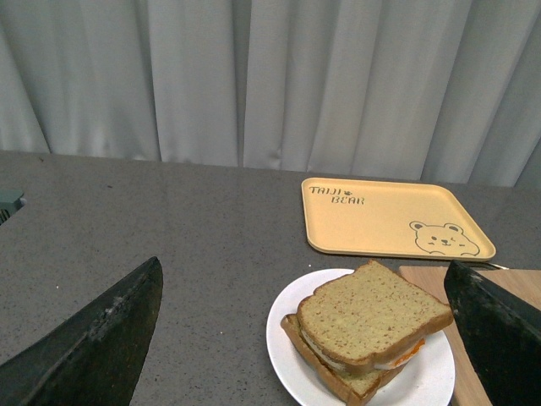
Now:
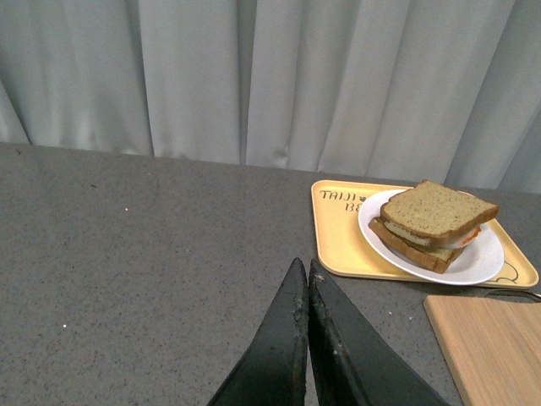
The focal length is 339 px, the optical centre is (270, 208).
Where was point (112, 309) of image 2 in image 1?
hidden
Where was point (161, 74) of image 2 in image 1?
[168, 89]
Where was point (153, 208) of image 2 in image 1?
[163, 203]
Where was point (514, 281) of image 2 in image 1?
[476, 255]
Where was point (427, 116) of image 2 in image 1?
[400, 119]
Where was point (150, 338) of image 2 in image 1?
[166, 302]
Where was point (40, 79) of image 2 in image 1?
[61, 96]
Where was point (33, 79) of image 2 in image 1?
[56, 95]
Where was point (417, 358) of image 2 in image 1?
hidden
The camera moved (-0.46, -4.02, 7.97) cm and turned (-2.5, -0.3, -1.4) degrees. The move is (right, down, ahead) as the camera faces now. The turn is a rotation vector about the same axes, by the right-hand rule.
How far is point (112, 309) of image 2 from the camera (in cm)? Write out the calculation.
Match in image 1: hidden, so can't triangulate
Depth by eye ≈ 38.3 cm
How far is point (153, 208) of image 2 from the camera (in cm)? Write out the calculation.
Match in image 1: (163, 203)
Lens distortion: small
Without the rotation = (163, 203) rotated by (2.5, 0.3, 1.4) degrees = (165, 186)
Parallax in y = 186 − 208 = -22 px
Pixels from centre = 186 − 208 = -22 px
Depth = (focal length × move down − pixels from centre × move ahead) / parallax = (339 × (-4.02) − (-22) × 7.97) / (-22) = (-1362.78 − (-175.34)) / (-22) = -1187.44 / (-22) = 54.0 cm
